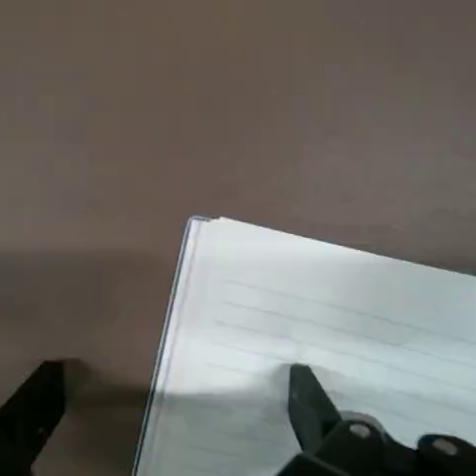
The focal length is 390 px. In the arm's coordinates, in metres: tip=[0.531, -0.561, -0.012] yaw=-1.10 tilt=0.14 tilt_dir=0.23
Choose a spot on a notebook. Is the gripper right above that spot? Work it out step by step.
Notebook: at (408, 342)
Spot straight below the gripper: (178, 368)
Error right in the image ≈ 0.084 m
Error up in the image ≈ 0.015 m
Image right, in the arm's axes = (cos(yaw), sin(yaw)) = (cos(-1.10), sin(-1.10)) = (0.454, -0.891)
Image up, in the arm's axes = (-sin(yaw), cos(yaw)) = (0.891, 0.454)
Move = error right * image right + error up * image up = 0.084 * (0.454, -0.891) + 0.015 * (0.891, 0.454) = (0.052, -0.068) m
New position = tip + move = (0.531, -0.561) + (0.052, -0.068) = (0.583, -0.629) m
Length of the move = sqrt(0.052^2 + (-0.068)^2) = 0.086 m
Lined up (within 0.02 m)? 0.086 >= 0.02, so no
